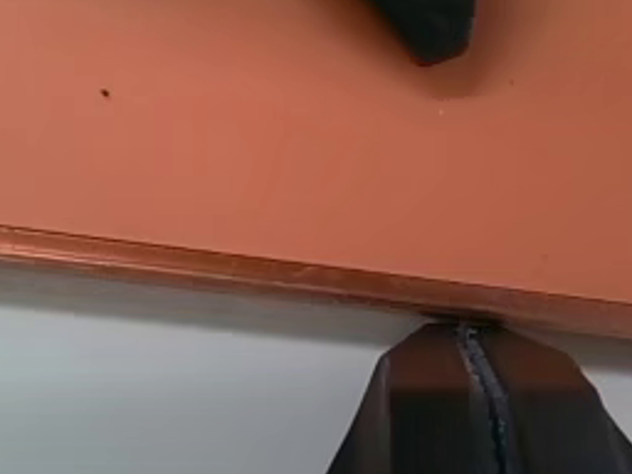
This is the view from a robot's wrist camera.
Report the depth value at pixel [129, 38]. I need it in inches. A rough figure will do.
about 4 in
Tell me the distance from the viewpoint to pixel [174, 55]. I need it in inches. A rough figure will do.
about 4 in
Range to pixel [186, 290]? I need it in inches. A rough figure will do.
about 4 in
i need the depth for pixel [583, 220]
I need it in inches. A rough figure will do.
about 4 in
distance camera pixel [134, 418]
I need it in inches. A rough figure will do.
about 4 in
